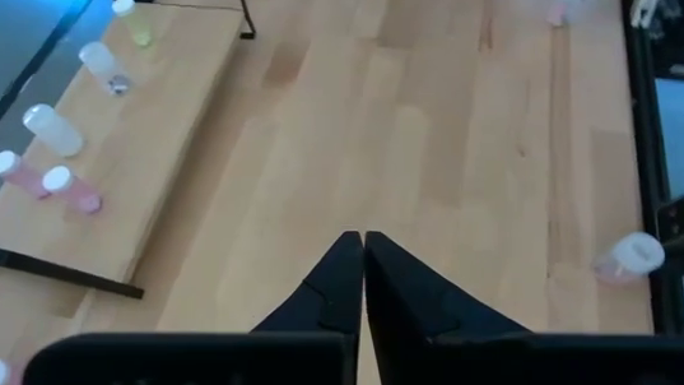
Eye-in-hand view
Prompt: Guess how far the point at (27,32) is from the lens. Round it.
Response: Roughly 198 centimetres.

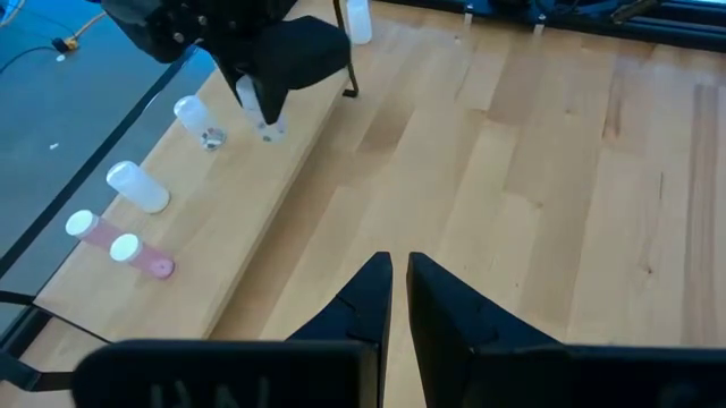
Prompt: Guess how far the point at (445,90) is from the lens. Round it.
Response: Roughly 52 centimetres.

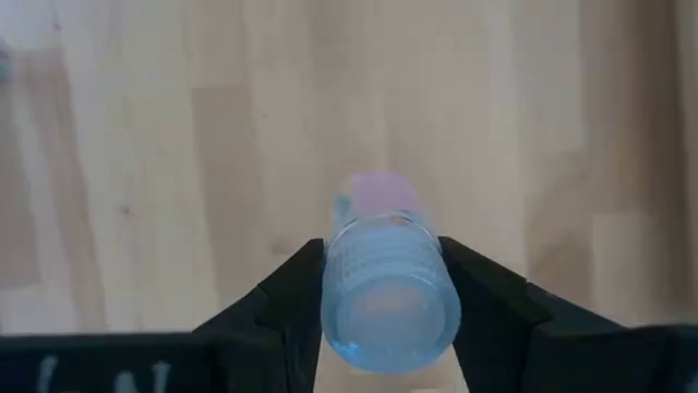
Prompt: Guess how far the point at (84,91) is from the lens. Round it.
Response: Roughly 27 centimetres.

